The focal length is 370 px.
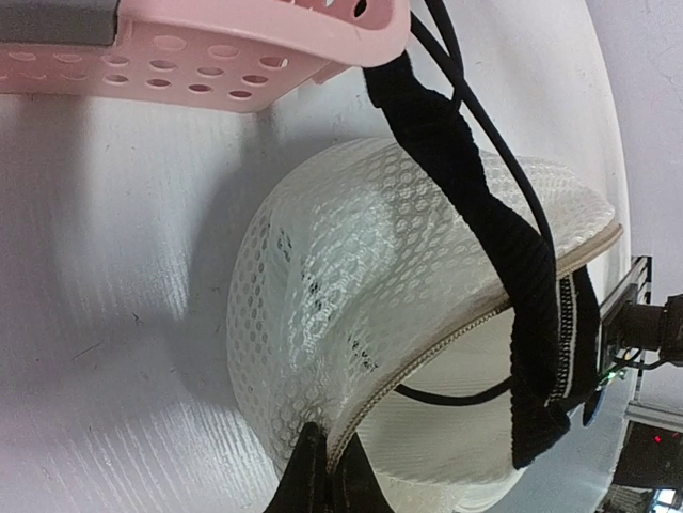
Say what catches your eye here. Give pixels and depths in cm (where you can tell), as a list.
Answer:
- black strap [470, 214]: 7.2 cm
- zipper [448, 337]

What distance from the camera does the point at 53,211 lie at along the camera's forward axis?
0.341ft

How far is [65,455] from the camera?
10.2cm

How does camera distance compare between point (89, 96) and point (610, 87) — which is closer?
point (89, 96)

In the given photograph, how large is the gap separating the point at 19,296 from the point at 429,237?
138 millimetres

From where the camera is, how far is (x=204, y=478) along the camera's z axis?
5.21 inches

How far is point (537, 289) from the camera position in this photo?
6.6cm

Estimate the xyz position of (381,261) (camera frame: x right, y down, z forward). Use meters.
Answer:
(0.012, 0.003, 0.088)

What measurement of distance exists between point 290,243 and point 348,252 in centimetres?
1.8

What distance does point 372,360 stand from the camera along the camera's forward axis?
0.248 ft

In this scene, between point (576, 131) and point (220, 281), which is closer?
point (220, 281)

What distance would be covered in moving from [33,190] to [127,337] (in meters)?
0.065

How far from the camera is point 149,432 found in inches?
4.79

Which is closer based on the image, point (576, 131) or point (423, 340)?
point (423, 340)

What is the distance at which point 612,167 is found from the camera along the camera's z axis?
0.398 meters

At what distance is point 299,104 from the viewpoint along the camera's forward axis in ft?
0.507

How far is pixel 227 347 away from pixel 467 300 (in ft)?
0.325

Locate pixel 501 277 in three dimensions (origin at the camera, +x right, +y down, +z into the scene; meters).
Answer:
(0.035, 0.005, 0.070)
